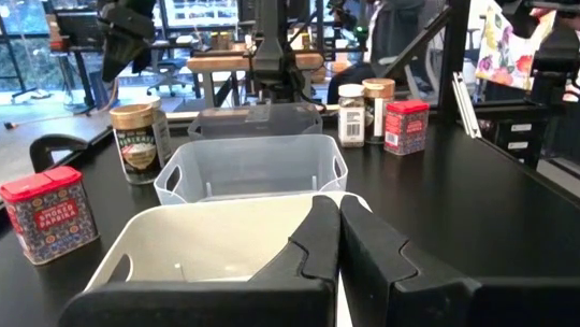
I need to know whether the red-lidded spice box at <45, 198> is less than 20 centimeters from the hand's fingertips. no
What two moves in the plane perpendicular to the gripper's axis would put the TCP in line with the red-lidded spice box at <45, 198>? left by 27.6 centimeters, down by 10.9 centimeters
